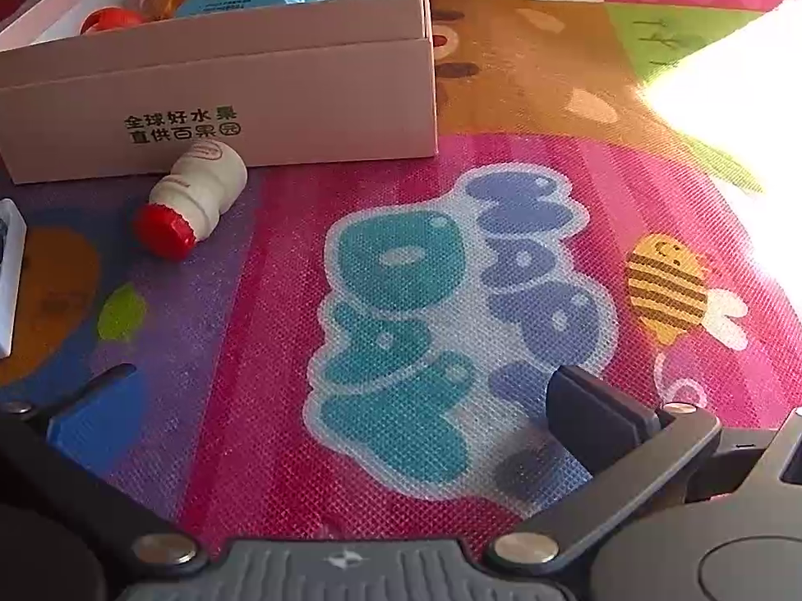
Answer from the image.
Input: Give the pixel coordinates of the box.
Output: (x=212, y=87)
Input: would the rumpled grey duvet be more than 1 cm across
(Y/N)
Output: Not found.
Input: At which pixel can you see the bottle, and how far away, in centimeters?
Output: (x=193, y=194), 20 cm
